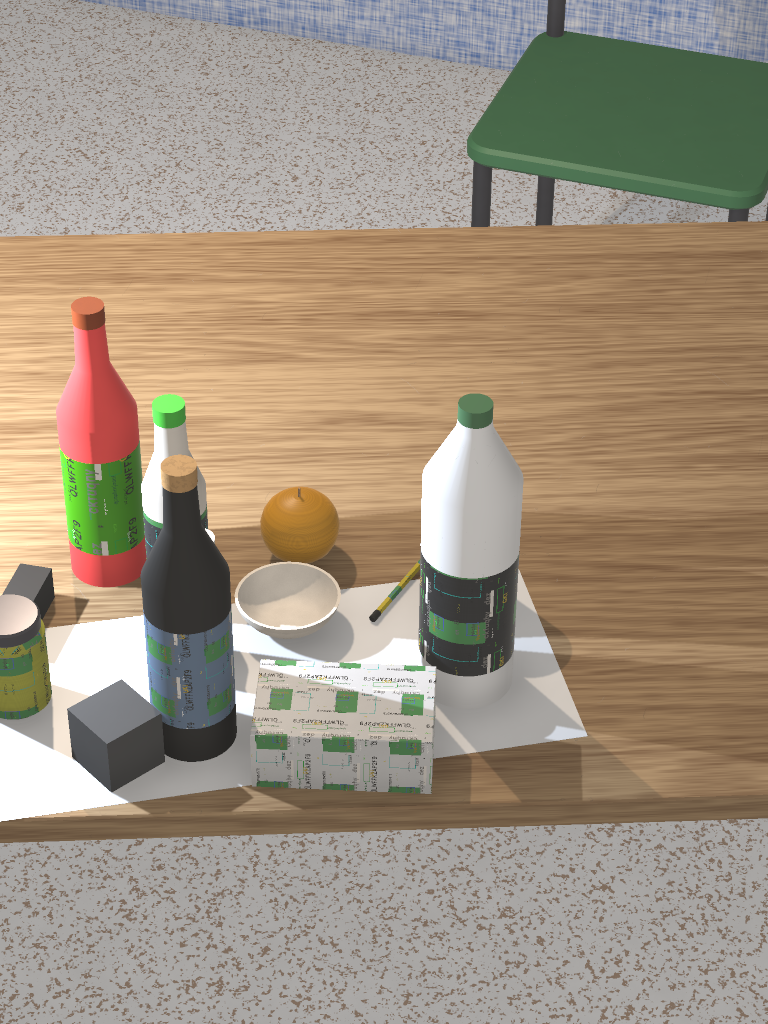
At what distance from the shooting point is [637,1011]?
257.6 cm

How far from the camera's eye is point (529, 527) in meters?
2.270

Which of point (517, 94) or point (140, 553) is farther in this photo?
point (517, 94)

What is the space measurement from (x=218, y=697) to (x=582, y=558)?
44.9 centimetres

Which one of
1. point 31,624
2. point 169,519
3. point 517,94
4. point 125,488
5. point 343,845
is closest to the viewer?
point 169,519

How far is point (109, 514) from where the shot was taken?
7.010 ft

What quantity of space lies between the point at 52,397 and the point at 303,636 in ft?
1.626

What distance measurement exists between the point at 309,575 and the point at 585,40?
1.615 meters

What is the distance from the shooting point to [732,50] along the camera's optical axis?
13.961 feet

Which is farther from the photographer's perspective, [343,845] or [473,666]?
[343,845]

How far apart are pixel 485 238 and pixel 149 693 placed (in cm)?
88.5

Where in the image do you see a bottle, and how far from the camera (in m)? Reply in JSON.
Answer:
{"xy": [470, 560], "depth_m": 1.949}

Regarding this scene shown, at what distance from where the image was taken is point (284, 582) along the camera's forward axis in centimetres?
217.4

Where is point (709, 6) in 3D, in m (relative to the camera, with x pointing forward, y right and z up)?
(4.219, 0.612, 0.951)

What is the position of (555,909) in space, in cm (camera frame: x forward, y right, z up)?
(269.8, 20.6, -47.8)

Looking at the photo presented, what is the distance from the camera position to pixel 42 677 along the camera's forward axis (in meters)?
2.025

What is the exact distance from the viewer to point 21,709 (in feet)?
6.650

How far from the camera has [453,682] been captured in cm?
203.9
